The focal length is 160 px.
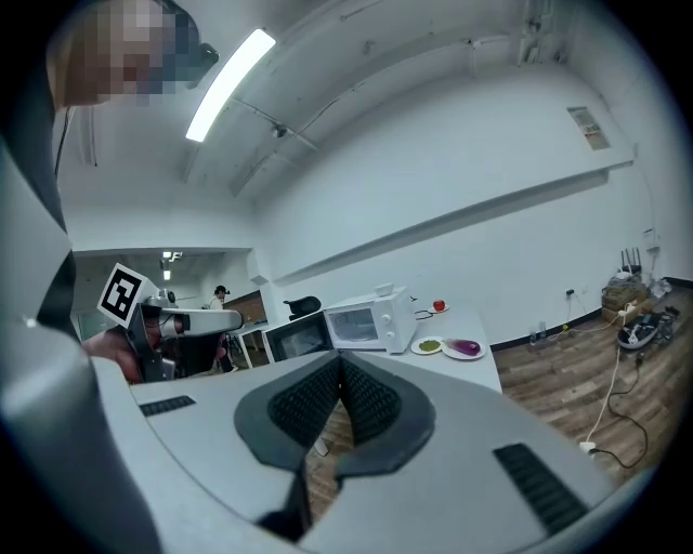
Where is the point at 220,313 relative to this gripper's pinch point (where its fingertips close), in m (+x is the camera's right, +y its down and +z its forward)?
(-0.148, -0.002, 0.070)

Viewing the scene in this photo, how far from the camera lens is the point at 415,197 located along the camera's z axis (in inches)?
57.50

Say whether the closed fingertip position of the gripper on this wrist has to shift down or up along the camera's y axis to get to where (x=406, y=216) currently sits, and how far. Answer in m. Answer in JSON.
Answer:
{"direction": "up", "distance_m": 0.613}

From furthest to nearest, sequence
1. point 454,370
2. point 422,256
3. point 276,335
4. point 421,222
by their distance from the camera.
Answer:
point 422,256
point 421,222
point 276,335
point 454,370

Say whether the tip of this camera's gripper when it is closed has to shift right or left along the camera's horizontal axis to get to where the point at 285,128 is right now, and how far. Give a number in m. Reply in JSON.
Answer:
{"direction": "left", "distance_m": 0.640}

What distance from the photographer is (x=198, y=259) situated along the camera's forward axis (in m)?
4.757

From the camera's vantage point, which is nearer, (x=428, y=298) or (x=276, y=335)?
(x=276, y=335)

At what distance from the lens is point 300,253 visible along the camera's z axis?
233.5cm

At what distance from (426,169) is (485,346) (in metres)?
1.611

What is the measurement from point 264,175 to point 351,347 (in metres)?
2.866

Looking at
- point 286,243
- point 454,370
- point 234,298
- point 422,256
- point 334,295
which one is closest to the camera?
point 454,370

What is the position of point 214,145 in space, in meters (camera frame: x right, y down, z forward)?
(-1.747, -1.742, 1.545)

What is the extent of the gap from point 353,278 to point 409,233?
2.850 ft

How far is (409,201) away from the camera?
1494 millimetres

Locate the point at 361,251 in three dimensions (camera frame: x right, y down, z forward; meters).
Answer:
(0.221, -0.261, 1.977)

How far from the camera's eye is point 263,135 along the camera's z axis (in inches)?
68.09

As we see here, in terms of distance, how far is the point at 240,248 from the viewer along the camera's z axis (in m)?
2.521

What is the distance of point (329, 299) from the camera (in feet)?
7.532

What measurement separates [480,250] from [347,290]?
5.188ft

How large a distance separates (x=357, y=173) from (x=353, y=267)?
1.144 metres

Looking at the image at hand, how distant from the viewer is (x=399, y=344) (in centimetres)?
64.3

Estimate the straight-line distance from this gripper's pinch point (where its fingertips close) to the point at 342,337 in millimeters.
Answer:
885

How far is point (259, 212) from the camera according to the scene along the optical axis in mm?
2823

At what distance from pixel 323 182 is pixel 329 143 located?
586 mm

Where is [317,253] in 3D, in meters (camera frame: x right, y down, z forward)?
(-0.336, -0.256, 2.163)

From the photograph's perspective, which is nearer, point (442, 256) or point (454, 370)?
point (454, 370)

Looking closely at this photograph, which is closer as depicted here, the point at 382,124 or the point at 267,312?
the point at 382,124
